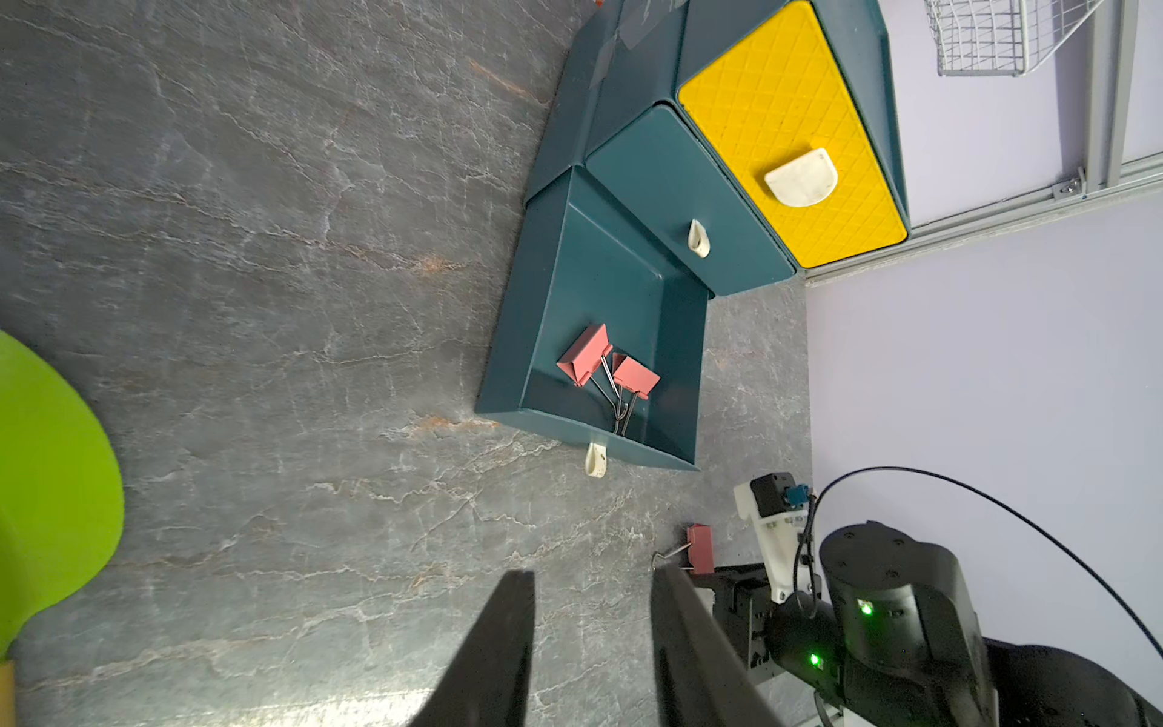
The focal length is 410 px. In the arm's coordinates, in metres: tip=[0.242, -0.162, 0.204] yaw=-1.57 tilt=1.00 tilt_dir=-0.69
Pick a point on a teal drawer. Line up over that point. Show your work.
Teal drawer: pixel (652, 165)
Going straight down, the gripper lands at: (346, 517)
Gap right in the picture ≈ 0.122 m
Gap up in the picture ≈ 0.206 m
Picture right, in the arm's axes = (cos(yaw), sin(yaw)) = (cos(-1.57), sin(-1.57)) = (0.001, -1.000)
Picture up, in the arm's axes = (-sin(yaw), cos(yaw)) = (1.000, 0.001)
Move = gap right × picture right + gap up × picture up = 0.122 × (0.001, -1.000) + 0.206 × (1.000, 0.001) = (0.206, -0.122) m
New position = tip + move = (0.242, -0.162) + (0.206, -0.122) = (0.448, -0.284) m
Length of the move = √(0.206² + (-0.122)²) = 0.239 m
Lined up before the move (within 0.02 m)? 0.239 ≥ 0.02, so no
